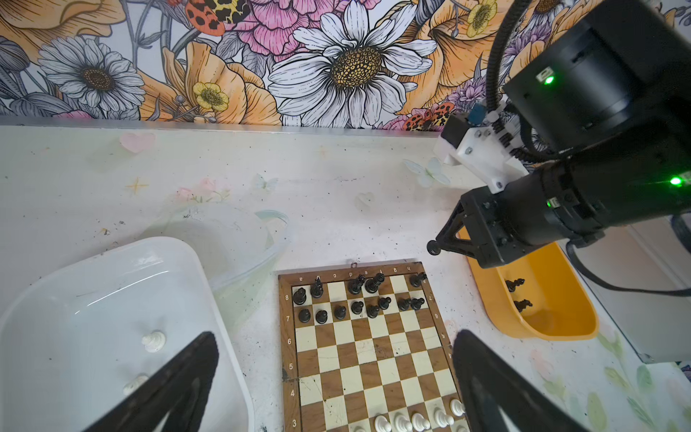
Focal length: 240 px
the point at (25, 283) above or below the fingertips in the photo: Above
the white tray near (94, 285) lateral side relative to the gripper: Left
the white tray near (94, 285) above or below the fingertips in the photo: Above
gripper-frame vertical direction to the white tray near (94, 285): Down
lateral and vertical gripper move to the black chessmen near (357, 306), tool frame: Right 3.0 cm and down 17.8 cm
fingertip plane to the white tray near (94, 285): 15.5 cm
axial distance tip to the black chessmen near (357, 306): 18.2 cm
